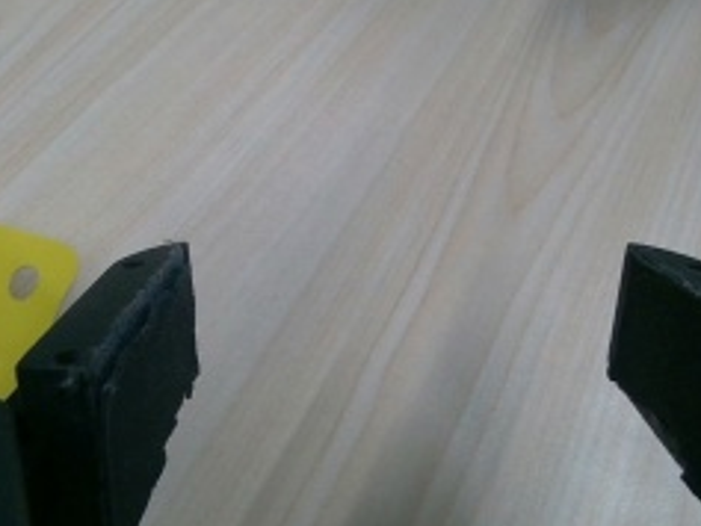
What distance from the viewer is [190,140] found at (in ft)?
0.584

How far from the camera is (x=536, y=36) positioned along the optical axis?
21.0 centimetres

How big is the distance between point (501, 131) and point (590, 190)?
0.030m

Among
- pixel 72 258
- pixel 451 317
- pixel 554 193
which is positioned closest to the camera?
pixel 72 258

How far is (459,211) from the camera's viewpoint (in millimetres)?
172

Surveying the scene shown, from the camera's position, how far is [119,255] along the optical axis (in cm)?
15.9

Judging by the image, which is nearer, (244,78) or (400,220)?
(400,220)

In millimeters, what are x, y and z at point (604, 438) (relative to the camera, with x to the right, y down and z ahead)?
(56, 39, 143)

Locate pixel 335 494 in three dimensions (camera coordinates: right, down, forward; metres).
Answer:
(-0.003, 0.048, 0.134)

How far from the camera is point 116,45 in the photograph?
0.639 feet

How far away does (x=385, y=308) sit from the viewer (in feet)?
0.513

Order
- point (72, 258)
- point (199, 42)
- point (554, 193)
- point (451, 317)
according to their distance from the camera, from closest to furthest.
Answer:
1. point (72, 258)
2. point (451, 317)
3. point (554, 193)
4. point (199, 42)

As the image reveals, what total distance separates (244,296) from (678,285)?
0.324 ft

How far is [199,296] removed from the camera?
15.4 centimetres

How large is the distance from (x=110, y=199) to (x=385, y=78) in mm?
88

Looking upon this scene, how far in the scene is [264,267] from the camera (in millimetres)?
160

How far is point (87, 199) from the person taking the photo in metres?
0.166

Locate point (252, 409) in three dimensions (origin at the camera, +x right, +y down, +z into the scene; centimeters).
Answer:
(-2.1, 3.2, 14.2)

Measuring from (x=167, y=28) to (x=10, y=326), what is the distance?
0.378 feet

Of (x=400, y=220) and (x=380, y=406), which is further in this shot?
(x=400, y=220)

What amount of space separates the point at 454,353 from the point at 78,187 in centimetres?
10.5

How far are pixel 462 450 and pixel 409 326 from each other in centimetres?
3.1

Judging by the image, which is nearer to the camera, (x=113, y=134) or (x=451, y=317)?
(x=451, y=317)
